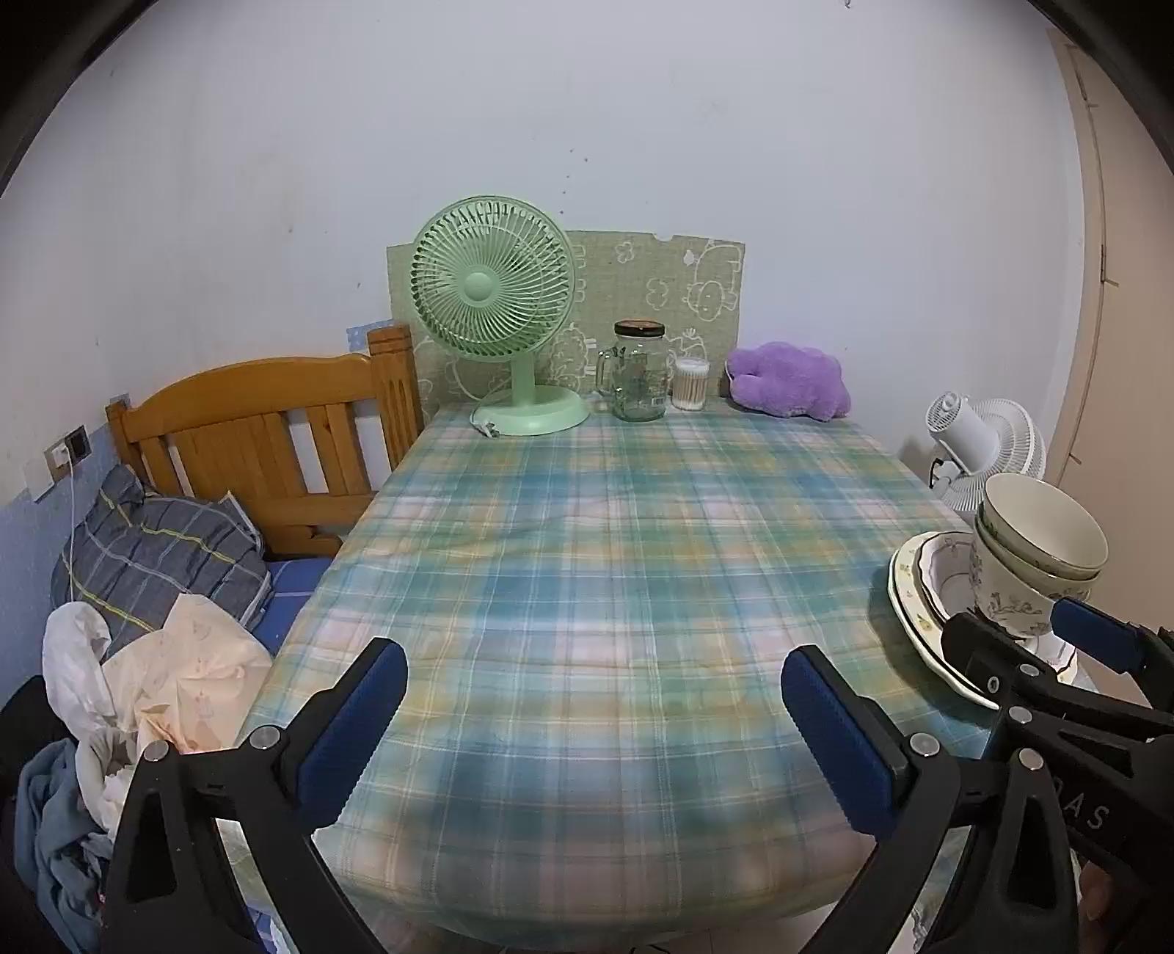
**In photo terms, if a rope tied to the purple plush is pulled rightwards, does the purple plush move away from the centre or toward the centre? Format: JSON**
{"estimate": "away from the centre"}

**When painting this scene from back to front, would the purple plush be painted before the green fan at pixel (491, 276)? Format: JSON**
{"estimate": "yes"}

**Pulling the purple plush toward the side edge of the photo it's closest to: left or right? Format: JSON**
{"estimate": "right"}

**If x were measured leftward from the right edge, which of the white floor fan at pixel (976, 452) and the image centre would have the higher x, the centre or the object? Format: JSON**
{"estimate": "the centre"}

